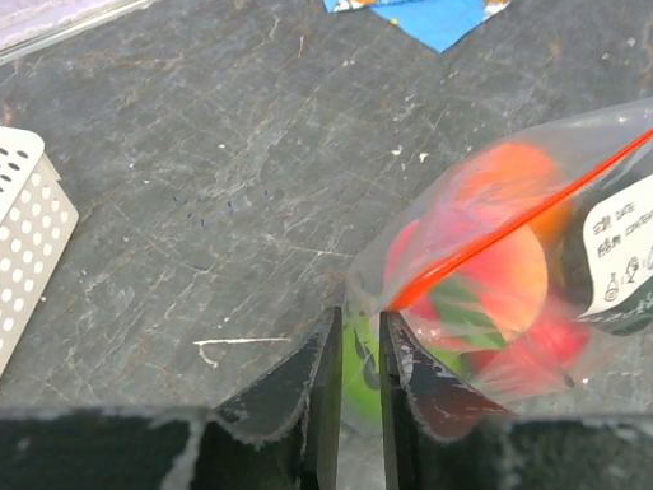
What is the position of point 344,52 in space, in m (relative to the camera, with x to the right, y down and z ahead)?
(0.019, -0.203, 0.526)

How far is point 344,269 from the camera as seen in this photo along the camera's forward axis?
394mm

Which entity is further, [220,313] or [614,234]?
[220,313]

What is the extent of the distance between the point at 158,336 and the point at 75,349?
0.057 m

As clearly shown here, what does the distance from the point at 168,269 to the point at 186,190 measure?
7.6 cm

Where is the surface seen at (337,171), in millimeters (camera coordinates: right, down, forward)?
(11, -66, 445)

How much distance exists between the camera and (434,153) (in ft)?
1.495

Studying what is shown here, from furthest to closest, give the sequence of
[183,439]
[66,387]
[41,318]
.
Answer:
1. [41,318]
2. [66,387]
3. [183,439]

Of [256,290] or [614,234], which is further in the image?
[256,290]

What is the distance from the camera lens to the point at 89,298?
384 millimetres

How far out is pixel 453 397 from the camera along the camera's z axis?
8.1cm

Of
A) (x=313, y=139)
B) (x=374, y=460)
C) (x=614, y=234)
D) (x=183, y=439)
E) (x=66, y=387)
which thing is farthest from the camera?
(x=313, y=139)

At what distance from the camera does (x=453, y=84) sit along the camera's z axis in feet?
1.650

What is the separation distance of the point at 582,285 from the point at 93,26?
0.551 metres

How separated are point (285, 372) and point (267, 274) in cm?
29.8

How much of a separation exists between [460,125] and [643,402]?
28.5 cm

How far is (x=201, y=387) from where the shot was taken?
1.141 feet

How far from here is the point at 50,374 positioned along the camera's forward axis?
354 mm

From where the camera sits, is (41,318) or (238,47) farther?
(238,47)

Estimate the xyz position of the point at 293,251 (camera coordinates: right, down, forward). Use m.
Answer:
(-0.026, 0.005, 0.402)

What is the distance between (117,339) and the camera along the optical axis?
36.7 centimetres

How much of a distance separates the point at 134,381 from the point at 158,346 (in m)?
0.027

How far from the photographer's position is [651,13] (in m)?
0.570
